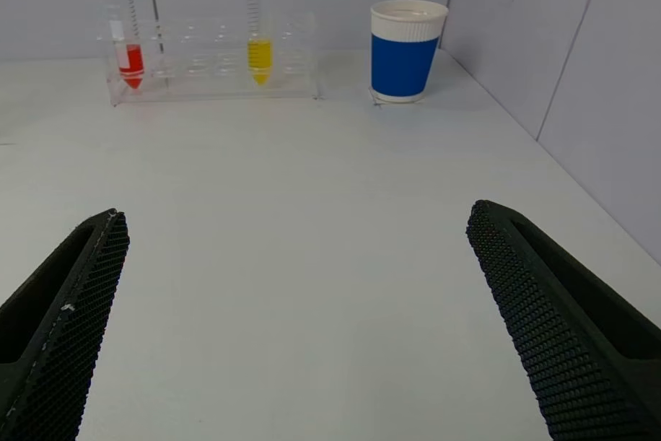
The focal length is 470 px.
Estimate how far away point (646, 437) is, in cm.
6.3
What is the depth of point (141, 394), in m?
0.246
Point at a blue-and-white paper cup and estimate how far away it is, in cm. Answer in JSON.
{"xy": [407, 21], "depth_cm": 45.3}
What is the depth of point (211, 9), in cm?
63.8
